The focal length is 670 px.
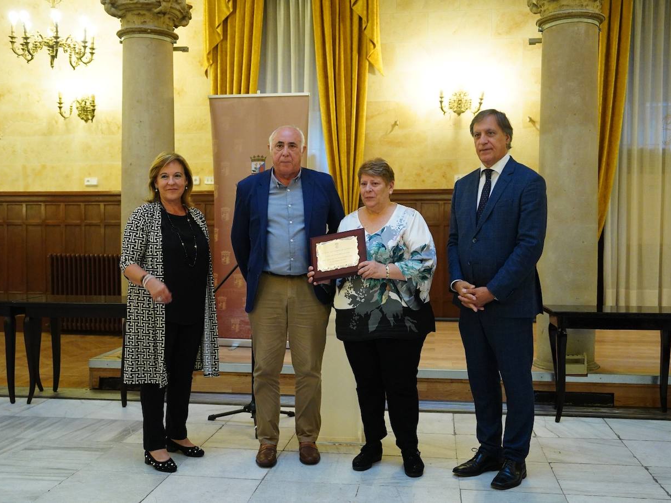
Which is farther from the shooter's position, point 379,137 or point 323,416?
point 379,137

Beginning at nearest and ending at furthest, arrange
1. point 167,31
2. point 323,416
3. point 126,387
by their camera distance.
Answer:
point 323,416
point 126,387
point 167,31

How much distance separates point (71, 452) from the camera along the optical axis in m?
3.94

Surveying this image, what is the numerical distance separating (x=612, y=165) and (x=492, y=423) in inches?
212

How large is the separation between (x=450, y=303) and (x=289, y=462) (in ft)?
16.6

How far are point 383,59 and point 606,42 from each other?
2.64 metres

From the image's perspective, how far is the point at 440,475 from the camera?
3545 millimetres

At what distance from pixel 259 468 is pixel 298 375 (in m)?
0.55

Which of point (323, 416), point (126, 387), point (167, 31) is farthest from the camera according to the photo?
point (167, 31)

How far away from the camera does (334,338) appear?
4.09m

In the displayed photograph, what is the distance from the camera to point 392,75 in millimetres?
8266

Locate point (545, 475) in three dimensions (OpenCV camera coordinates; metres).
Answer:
(1.12, 1.19, 3.56)

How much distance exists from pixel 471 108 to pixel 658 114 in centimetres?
222

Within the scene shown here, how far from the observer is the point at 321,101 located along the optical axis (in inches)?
324

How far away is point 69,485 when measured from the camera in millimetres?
3403

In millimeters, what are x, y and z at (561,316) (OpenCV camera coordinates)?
(1557, 452, 4611)

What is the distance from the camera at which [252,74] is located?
822cm

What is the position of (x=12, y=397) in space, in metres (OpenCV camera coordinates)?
(-2.47, 1.11, 5.06)

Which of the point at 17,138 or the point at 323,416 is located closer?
the point at 323,416

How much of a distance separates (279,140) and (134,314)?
1185 millimetres

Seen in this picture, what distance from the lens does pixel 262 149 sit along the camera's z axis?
20.1 ft

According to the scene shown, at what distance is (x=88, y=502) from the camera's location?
125 inches
